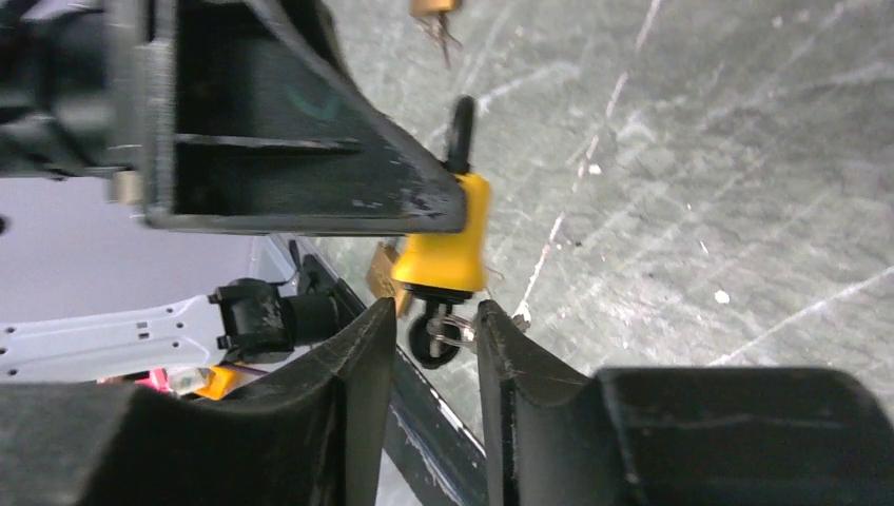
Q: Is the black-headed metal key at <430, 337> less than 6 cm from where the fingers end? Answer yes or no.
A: yes
